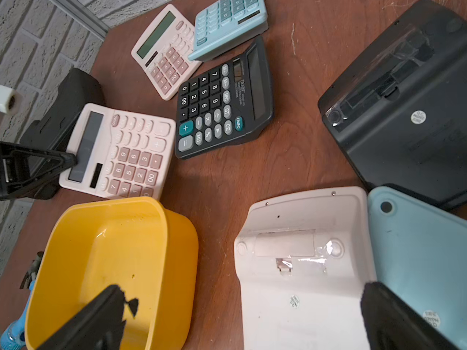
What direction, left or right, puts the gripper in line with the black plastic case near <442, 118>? Right
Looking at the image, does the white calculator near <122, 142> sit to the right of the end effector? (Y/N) N
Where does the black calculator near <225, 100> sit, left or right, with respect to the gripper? Left
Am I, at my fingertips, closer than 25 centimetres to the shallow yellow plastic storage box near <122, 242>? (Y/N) N
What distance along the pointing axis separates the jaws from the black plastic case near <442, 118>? Around 4.0 inches
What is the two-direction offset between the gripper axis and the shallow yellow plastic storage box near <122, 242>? 7.1 inches to the left, then 6.8 inches down
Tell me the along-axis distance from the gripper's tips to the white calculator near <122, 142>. Around 10.0 inches
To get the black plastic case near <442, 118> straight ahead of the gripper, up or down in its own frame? Up
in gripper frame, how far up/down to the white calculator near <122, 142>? 1.9 inches down
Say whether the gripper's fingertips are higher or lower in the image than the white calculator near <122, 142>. Lower
